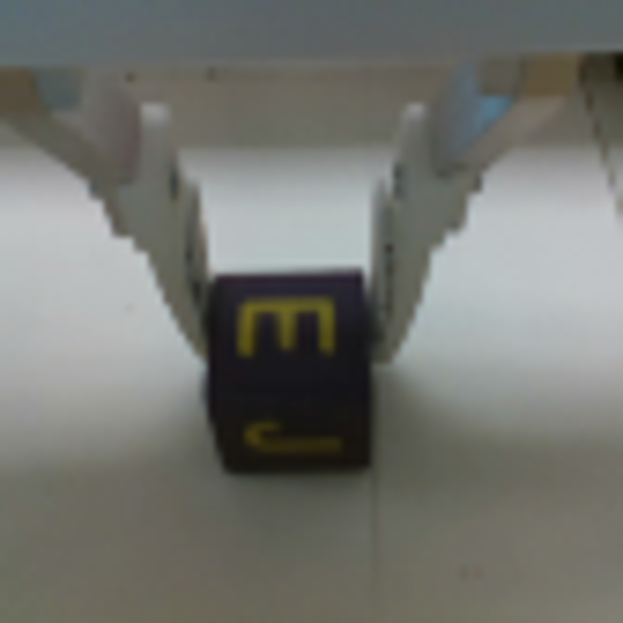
Between pixel 278,359 and pixel 211,233, the one lying at greater depth is pixel 211,233.
distance from pixel 211,233 to pixel 174,344 is roughly 0.04 m
Pixel 508,211 lies at a distance from pixel 278,359 of about 0.11 m.
From the viewpoint of this photo, pixel 344,92 is 0.27 m away.
A string stretched from pixel 374,589 to pixel 344,92 would measure 0.17 m.
